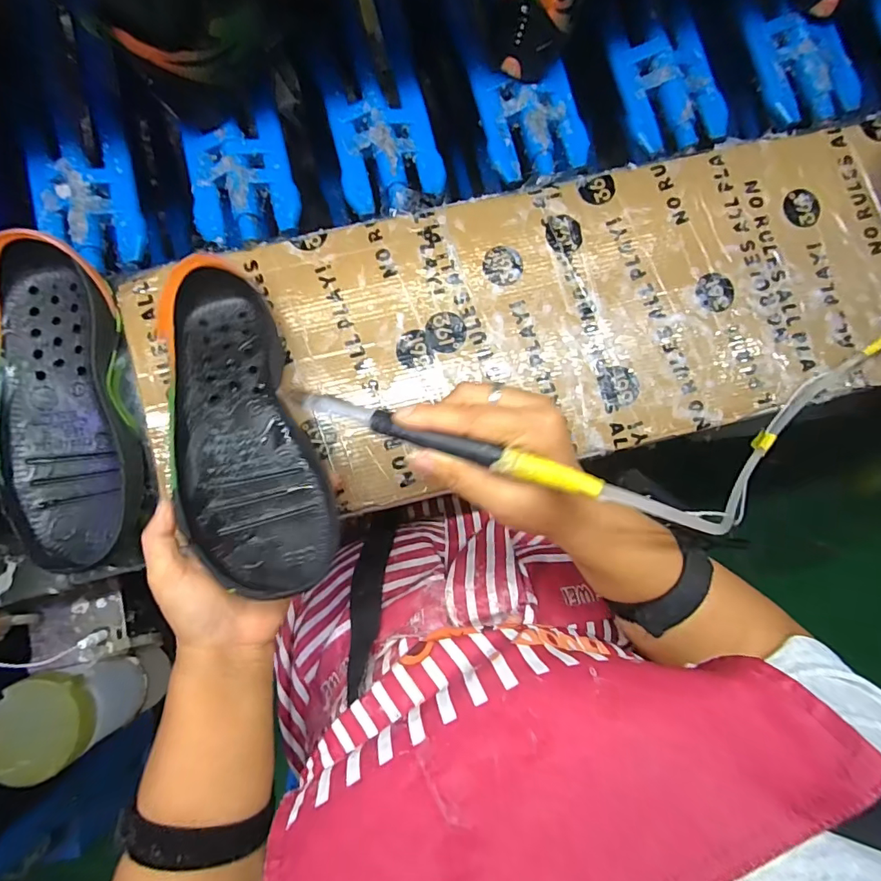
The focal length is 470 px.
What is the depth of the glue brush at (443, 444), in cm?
24.8
